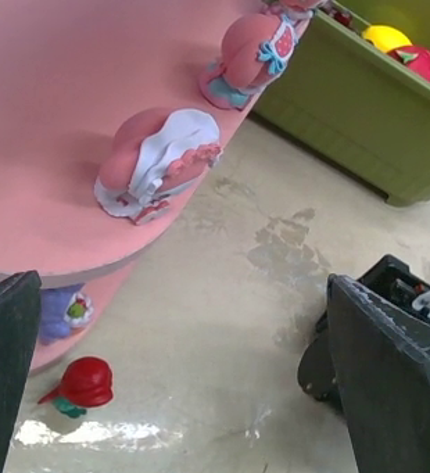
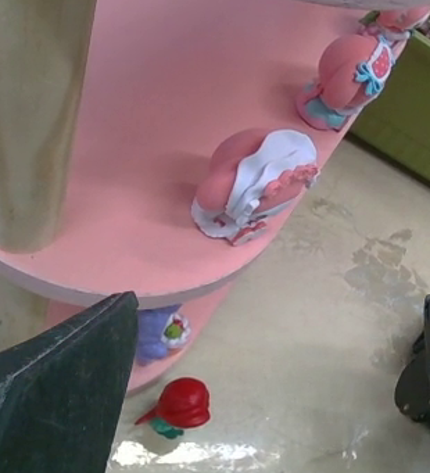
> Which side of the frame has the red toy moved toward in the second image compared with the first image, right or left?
Right.
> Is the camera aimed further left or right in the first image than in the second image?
Right.
